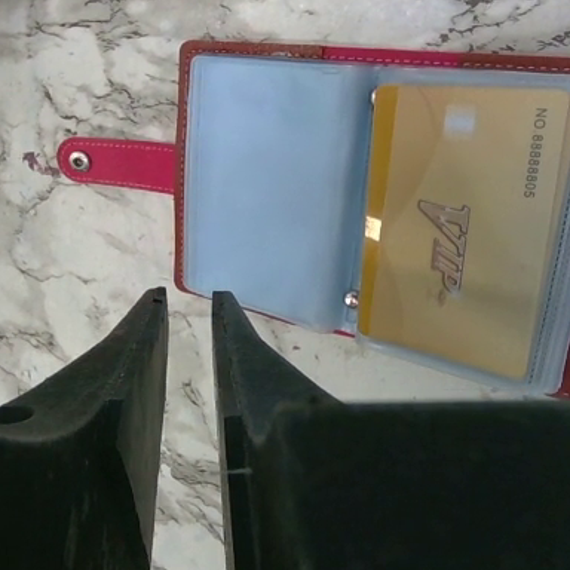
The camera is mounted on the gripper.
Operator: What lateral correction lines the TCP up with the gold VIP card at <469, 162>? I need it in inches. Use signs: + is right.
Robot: 3.2
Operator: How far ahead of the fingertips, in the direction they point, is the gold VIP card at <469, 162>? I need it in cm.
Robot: 4.2
